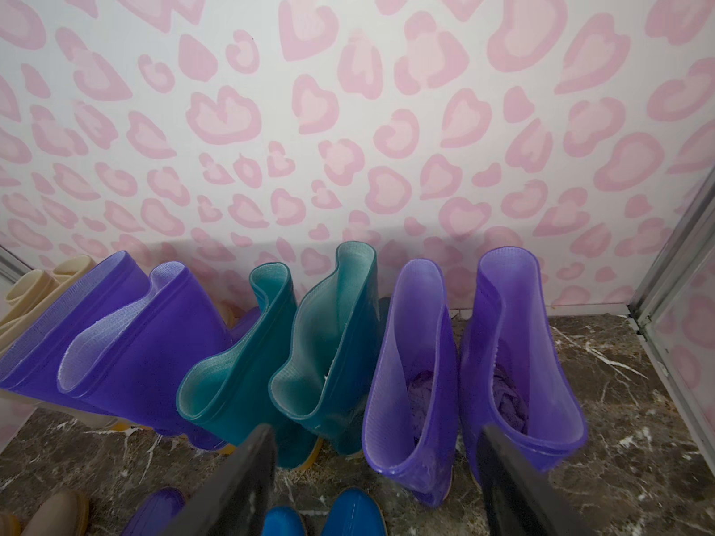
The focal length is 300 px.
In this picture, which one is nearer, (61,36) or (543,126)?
(543,126)

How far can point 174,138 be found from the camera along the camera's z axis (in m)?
0.428

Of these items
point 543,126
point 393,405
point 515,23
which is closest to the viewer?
point 393,405

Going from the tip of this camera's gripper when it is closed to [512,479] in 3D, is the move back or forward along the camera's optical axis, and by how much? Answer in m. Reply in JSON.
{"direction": "back", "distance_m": 0.025}

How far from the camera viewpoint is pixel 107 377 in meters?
0.302

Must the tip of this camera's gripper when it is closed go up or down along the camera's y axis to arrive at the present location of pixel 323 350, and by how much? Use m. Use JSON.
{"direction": "down", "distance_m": 0.022}

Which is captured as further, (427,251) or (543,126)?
(427,251)

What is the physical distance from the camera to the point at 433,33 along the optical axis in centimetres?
30.4

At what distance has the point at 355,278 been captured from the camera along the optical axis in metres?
0.288

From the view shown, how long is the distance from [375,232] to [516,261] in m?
0.256

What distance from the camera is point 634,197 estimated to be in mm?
380

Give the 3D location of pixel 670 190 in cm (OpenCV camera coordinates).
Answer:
(40.5, -9.3, 36.6)

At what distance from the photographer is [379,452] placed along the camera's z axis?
19.2 centimetres

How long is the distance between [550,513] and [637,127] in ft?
1.424

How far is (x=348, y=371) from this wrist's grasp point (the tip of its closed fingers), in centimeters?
16.3

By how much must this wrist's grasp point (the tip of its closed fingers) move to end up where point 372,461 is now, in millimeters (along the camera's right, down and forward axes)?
(4, 61, 90)

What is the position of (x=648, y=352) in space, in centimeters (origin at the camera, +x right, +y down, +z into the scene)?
(44.5, 12.0, 43.5)

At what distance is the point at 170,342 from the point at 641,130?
1.962 feet

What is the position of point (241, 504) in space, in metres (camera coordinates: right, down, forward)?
(-0.028, 0.054, 0.074)

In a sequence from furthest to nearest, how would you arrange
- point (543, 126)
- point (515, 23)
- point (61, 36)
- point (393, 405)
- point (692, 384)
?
point (692, 384), point (61, 36), point (543, 126), point (515, 23), point (393, 405)

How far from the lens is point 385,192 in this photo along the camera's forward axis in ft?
1.419

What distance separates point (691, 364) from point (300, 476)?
0.604 metres

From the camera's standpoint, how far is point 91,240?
0.591 metres

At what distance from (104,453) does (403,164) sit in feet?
2.183

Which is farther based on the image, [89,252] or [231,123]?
[89,252]

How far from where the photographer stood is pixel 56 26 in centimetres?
35.8

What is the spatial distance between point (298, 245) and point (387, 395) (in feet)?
1.156
